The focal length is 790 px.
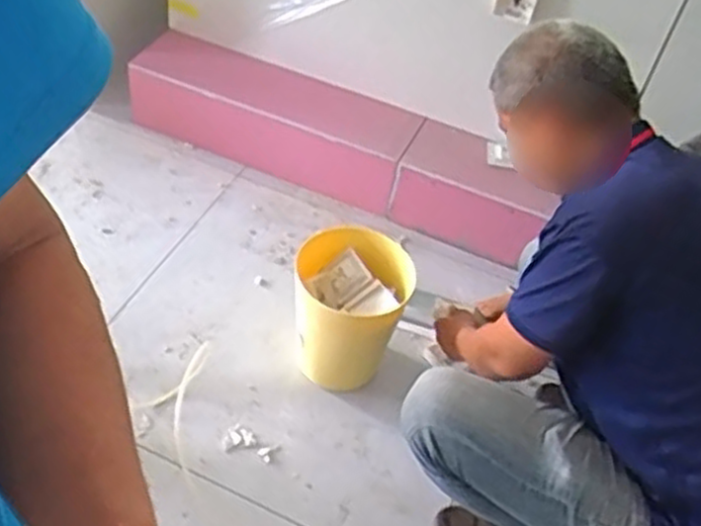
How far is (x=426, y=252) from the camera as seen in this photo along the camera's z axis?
1.822 meters

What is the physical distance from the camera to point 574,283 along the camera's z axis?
3.387 ft

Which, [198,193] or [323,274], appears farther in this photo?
[198,193]

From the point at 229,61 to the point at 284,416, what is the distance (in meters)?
0.852

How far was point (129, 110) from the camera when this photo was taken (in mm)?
1817

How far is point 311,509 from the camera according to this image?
140.6cm

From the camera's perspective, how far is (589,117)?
1.096m

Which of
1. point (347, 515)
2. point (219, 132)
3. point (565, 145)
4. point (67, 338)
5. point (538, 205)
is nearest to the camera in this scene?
point (67, 338)

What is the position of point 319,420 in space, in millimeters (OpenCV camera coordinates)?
(-59, 301, 1501)

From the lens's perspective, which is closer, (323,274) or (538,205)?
(323,274)

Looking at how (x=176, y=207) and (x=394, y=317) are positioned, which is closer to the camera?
(x=394, y=317)

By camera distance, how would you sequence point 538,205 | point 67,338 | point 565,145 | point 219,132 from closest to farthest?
point 67,338 < point 565,145 < point 538,205 < point 219,132

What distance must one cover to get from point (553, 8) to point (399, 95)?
39.4 centimetres

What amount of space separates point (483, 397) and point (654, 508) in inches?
10.25

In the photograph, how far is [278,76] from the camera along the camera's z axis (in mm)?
1831

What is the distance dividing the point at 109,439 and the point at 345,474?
1147mm

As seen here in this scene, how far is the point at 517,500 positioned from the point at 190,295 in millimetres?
835

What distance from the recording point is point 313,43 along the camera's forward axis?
5.702 feet

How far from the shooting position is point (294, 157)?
1867 millimetres

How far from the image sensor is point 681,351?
1053 millimetres

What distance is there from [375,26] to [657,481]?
1056 millimetres

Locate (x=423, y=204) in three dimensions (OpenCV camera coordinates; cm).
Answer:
(16.6, -13.4, 179.8)

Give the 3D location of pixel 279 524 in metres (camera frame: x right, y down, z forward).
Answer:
(-0.127, 0.465, 1.392)
